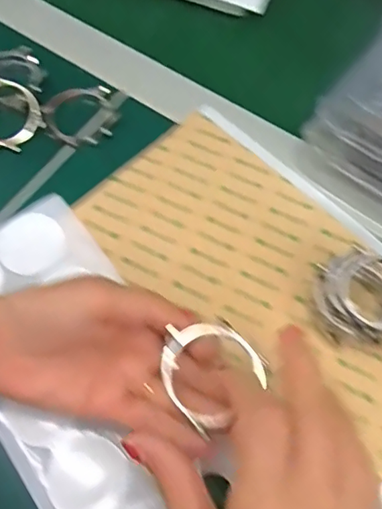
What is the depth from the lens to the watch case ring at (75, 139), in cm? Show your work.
Edge pixels: (42, 116), (119, 116)
Actual span across the line of sight ~ 5.6 cm
Span in pixels = 119 - 42 = 77 px
Focal length ~ 530 px
Depth = focal length * actual span / span in pixels = 530 * 5.6 / 77 = 38.5 cm
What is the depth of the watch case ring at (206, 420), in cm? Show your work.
Edge pixels: (165, 343), (232, 421)
Actual span across the line of sight ~ 5.0 cm
Span in pixels = sqrt((232 - 165)**2 + (421 - 343)**2) = 103 px
Depth = focal length * actual span / span in pixels = 530 * 5.0 / 103 = 25.7 cm
